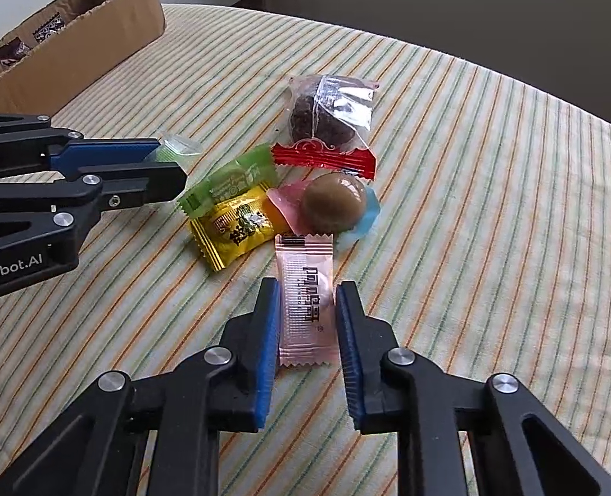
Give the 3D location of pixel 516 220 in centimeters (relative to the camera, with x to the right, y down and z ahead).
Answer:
(10.4, -1.1, 14.8)

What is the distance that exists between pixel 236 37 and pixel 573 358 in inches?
12.20

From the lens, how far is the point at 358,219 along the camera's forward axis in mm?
146

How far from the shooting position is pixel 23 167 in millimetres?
118

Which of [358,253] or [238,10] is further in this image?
[238,10]

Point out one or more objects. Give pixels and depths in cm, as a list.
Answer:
- striped tablecloth [527,213]: 14.9 cm
- pink wrapper [306,297]: 12.8 cm

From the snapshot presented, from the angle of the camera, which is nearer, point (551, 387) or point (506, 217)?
point (551, 387)

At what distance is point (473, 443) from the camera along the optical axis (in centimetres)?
6.7

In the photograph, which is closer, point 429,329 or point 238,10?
point 429,329

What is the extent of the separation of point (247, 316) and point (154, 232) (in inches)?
3.30

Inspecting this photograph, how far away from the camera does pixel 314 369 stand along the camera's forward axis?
0.124m

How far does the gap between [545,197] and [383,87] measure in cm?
12.0

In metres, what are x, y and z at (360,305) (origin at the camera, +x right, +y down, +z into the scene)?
(0.017, 0.018, 0.107)

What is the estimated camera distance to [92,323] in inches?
5.29

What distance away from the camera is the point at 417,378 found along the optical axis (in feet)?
0.244

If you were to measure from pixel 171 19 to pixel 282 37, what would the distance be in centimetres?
14.4

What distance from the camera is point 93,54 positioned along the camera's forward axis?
214 millimetres

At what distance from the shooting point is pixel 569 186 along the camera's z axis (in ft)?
0.502
